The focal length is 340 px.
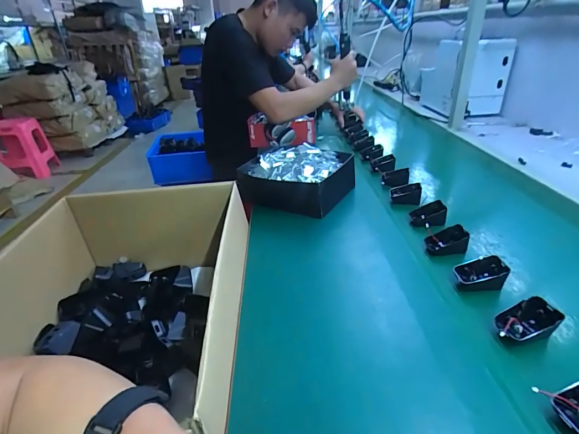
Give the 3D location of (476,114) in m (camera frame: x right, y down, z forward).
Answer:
(0.777, -0.425, 1.402)

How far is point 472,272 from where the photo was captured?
513 mm

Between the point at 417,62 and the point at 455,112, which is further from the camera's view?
the point at 417,62

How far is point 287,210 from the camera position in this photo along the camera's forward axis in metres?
0.761

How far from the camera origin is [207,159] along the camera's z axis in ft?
5.869

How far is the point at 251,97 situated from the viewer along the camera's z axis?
1.123 metres

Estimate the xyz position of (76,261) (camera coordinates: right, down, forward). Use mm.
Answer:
(-649, 136, 1027)

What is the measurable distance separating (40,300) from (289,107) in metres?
1.000

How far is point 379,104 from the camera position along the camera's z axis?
2055mm

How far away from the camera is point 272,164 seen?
2.689 feet

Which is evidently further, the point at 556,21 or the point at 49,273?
the point at 556,21

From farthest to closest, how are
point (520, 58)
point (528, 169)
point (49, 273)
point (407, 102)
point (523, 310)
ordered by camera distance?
point (407, 102), point (520, 58), point (49, 273), point (528, 169), point (523, 310)

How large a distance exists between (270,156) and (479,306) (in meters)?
0.546

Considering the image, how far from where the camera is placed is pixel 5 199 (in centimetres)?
220.4

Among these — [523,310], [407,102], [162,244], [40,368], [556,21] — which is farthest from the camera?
[407,102]

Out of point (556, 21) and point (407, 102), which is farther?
point (407, 102)

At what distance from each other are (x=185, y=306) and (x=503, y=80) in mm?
1431

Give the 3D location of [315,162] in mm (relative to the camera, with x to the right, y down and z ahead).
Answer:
(62, -132, 818)

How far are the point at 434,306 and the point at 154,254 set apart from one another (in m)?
0.631

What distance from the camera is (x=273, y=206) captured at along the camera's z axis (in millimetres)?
774

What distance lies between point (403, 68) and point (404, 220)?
142.1 centimetres

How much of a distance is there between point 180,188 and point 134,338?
0.996 ft

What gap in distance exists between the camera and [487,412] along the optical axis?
349 mm
